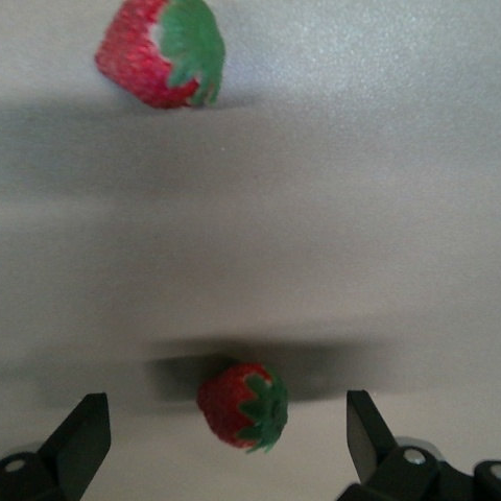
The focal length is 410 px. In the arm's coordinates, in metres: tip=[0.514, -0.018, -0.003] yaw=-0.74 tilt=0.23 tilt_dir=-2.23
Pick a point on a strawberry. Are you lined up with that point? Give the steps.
Strawberry: at (161, 49)
Where the gripper would land: (228, 399)
Error right in the picture ≈ -0.013 m
Error up in the picture ≈ 0.126 m
Picture right, in the arm's axes = (cos(yaw), sin(yaw)) = (cos(-0.74), sin(-0.74)) = (0.738, -0.674)
Picture up, in the arm's axes = (-sin(yaw), cos(yaw)) = (0.674, 0.738)
Move = error right * picture right + error up * picture up = -0.013 * (0.738, -0.674) + 0.126 * (0.674, 0.738) = (0.075, 0.102) m
Target = tip + move = (0.514, -0.018) + (0.075, 0.102) = (0.589, 0.084) m
Length of the move = sqrt(0.075^2 + 0.102^2) = 0.127 m
Lined up (within 0.02 m)? 0.127 >= 0.02, so no
